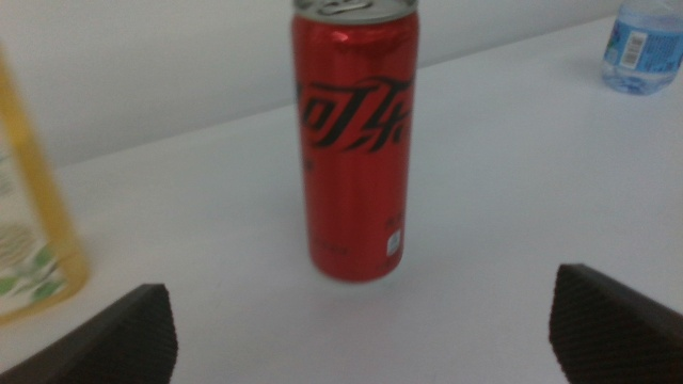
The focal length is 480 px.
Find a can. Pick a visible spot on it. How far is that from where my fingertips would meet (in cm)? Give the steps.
Where the fingertips would meet: at (361, 310), depth ≈ 11.9 cm
Can: at (354, 149), depth ≈ 21.6 cm
Forward = object depth − fingertip depth = 21.6 − 11.9 = 9.7 cm
Right of the fingertips ≈ 0.0 cm
Down from the fingertips ≈ -4.9 cm
Distance = √(forward² + right² + down²) = √(9.7² + 0.0² + (-4.9)²) = 10.9 cm
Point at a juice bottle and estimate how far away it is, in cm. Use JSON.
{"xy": [26, 235], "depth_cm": 24.2}
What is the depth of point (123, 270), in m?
0.302
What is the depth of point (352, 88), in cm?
19.7
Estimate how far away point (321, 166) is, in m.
0.231
